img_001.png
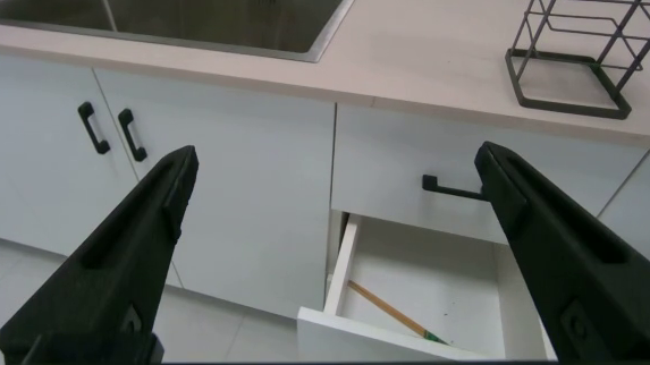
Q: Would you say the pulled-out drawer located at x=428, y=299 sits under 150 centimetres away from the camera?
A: yes
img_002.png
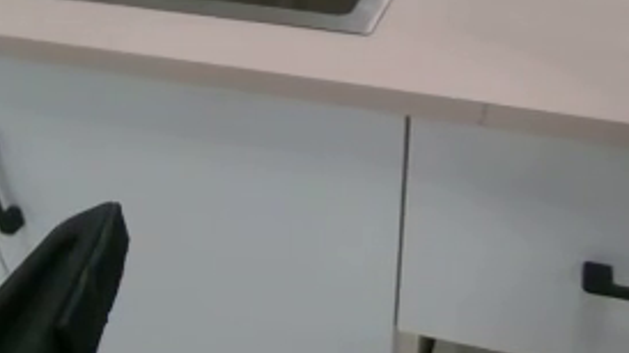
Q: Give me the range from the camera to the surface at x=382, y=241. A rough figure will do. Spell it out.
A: fifty-eight centimetres
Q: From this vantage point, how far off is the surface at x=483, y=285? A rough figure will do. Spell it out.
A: fifty-seven centimetres
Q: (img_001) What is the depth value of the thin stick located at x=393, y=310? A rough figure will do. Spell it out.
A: seventy-one centimetres
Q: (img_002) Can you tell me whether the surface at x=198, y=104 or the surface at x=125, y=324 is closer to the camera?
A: the surface at x=198, y=104
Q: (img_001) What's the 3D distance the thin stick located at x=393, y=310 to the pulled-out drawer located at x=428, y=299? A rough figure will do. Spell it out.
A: seven centimetres
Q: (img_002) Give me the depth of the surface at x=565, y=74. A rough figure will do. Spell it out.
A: fifty centimetres
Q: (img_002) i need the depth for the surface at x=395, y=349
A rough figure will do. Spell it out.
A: sixty-four centimetres
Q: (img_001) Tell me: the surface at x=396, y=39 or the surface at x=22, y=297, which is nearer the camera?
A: the surface at x=396, y=39
